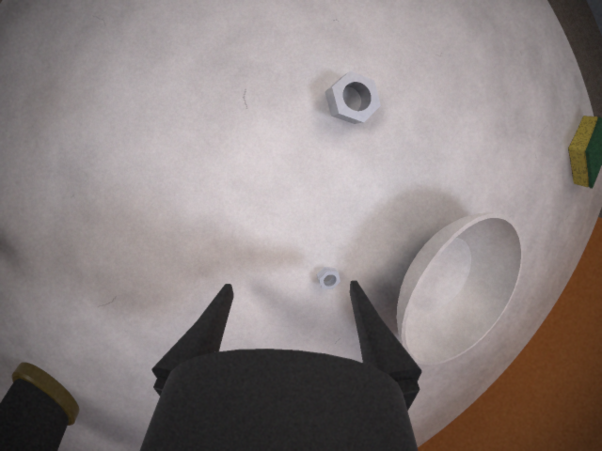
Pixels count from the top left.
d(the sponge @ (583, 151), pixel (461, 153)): 9 in.
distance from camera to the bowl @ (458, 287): 8 in.
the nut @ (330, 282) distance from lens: 7 in.
